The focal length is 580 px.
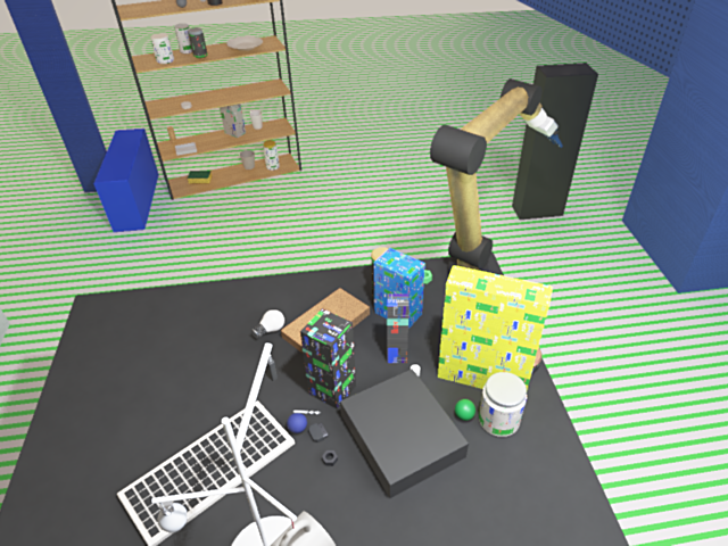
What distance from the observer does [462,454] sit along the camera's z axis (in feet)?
3.616

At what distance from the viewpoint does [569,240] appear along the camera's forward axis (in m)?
2.741

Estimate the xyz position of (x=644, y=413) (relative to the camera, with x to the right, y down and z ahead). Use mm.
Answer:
(1002, 502, 1997)

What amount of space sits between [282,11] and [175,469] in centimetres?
224.3

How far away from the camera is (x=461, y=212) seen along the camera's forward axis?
1.289 meters

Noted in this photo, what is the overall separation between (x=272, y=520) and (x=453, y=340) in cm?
47.9

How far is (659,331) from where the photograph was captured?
89.93 inches

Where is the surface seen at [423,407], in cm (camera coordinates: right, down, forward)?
(12.1, 27.1, 114.9)

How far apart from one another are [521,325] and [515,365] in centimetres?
11.7

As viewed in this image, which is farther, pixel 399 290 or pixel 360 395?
pixel 399 290

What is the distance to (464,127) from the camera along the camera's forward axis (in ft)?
3.929

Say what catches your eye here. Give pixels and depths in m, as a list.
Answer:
- keyboard [204, 471]: 1.103 m
- box [329, 357]: 1.110 m

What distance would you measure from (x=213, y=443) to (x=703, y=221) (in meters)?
2.047

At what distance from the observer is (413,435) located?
43.45 inches

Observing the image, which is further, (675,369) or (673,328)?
(673,328)

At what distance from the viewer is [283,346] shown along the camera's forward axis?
4.435 feet

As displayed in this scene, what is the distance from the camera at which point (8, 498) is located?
1097 mm

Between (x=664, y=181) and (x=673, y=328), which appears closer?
(x=673, y=328)
